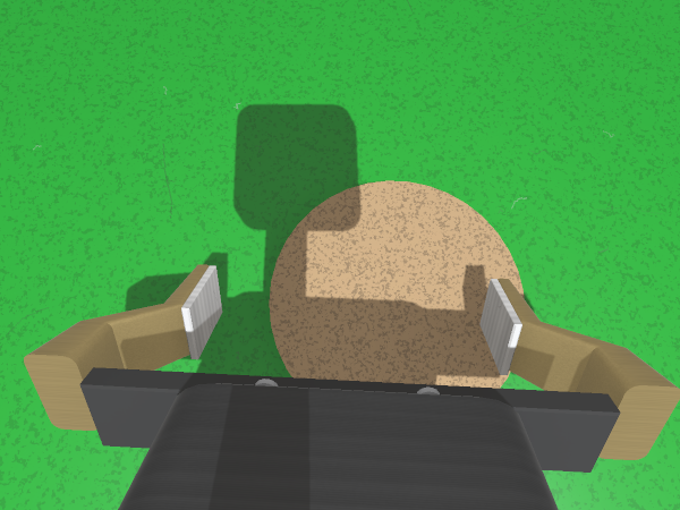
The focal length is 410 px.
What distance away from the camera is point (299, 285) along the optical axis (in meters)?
0.150

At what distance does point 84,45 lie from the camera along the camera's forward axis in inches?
7.23

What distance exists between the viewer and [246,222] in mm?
161

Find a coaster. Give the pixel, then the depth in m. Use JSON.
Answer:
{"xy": [389, 289], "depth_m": 0.150}

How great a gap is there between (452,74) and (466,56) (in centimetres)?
1.2

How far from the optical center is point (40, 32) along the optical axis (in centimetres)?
18.6

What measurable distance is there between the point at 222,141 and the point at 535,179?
13.1cm

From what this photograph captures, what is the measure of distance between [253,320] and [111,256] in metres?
0.061

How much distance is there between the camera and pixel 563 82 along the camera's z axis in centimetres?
17.9

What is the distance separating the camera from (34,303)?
0.501ft

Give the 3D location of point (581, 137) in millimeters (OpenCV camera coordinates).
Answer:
(103, -50, 171)

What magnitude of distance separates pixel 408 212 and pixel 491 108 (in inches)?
2.52

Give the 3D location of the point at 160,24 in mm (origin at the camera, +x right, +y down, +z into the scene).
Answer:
(-83, -107, 187)

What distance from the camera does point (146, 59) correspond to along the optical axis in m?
0.182

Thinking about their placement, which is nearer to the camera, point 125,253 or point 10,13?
point 125,253

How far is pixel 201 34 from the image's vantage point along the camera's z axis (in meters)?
0.185

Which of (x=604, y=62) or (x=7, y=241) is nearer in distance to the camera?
(x=7, y=241)

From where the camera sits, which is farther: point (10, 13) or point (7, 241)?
point (10, 13)
